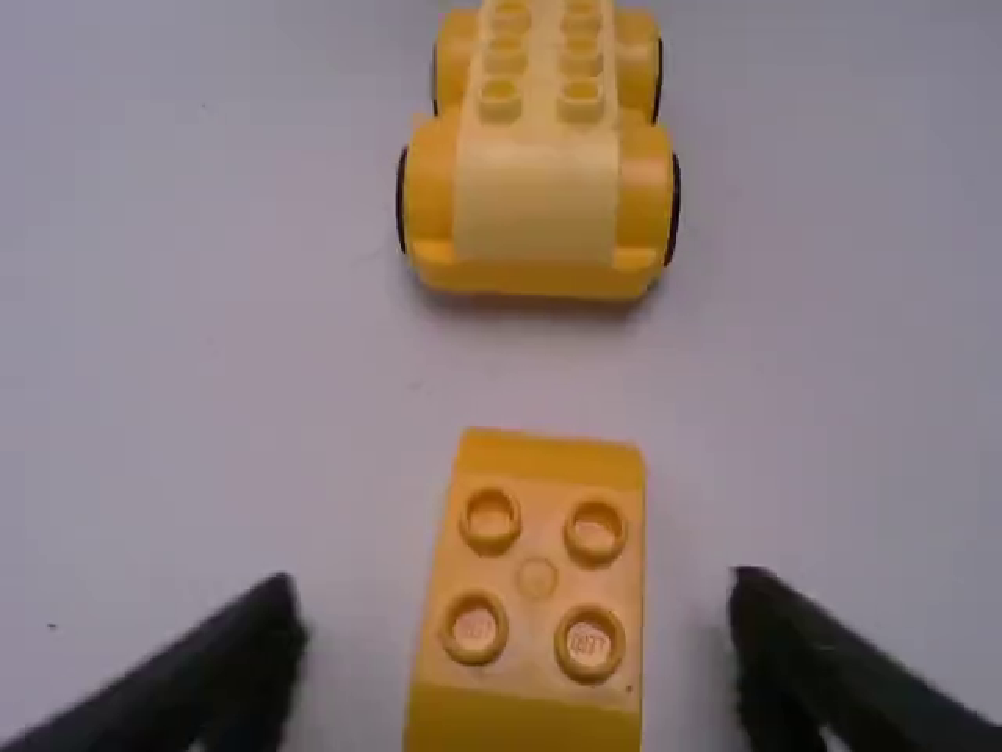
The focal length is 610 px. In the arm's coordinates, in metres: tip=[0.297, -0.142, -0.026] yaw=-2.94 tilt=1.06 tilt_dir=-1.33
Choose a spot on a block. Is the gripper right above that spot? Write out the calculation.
Block: at (536, 582)
Where the gripper would land: (517, 604)
Offset right in the picture ≈ 0.003 m
Offset up in the picture ≈ 0.000 m
Picture right, in the arm's axes = (cos(yaw), sin(yaw)) = (cos(-2.94), sin(-2.94)) = (-0.980, -0.200)
Picture up, in the arm's axes = (-sin(yaw), cos(yaw)) = (0.200, -0.980)
Move = offset right × picture right + offset up × picture up = 0.003 × (-0.980, -0.200) + 0.000 × (0.200, -0.980) = (-0.003, -0.001) m
Goal = tip + move = (0.297, -0.142) + (-0.003, -0.001) = (0.294, -0.143) m
Distance to move = √((-0.003)² + (-0.001)²) = 0.003 m
Lined up (within 0.02 m)? 0.003 < 0.02, so yes
